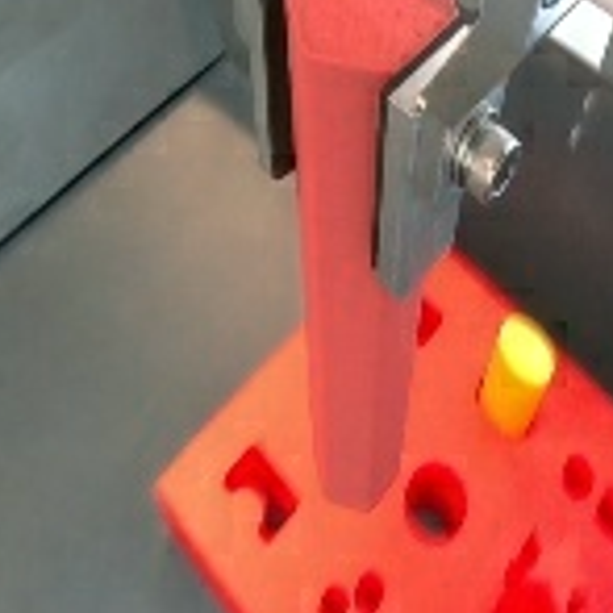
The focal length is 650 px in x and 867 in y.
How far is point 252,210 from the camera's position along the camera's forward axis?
538 mm

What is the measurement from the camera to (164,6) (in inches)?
23.03

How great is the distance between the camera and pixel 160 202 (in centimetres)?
54.2

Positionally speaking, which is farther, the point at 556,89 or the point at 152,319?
the point at 152,319

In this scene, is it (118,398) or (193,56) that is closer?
(118,398)

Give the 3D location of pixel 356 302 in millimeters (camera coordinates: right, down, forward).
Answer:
(12, -1, 151)

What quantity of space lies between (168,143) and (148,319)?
0.14 m

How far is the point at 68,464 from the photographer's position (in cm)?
44.1

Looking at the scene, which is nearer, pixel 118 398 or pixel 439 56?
pixel 439 56

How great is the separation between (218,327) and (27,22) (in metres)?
0.25

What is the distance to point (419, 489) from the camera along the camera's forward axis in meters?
0.40

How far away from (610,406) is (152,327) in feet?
1.05

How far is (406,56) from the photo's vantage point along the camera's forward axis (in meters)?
0.11

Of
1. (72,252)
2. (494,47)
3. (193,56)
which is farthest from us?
(193,56)

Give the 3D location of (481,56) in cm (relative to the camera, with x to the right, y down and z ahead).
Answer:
(2.9, -3.1, 10.7)

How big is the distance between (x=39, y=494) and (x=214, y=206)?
21.4cm

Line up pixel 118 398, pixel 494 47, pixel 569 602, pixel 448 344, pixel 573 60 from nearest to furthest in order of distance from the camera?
pixel 494 47 → pixel 569 602 → pixel 573 60 → pixel 448 344 → pixel 118 398

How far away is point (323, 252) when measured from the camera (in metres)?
0.14

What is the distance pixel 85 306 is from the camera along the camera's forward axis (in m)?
0.50

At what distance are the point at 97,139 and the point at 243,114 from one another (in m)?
0.13

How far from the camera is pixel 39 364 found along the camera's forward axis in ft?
1.56

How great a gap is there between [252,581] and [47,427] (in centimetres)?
18.5

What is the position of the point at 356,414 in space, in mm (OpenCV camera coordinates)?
(14, 23, 182)
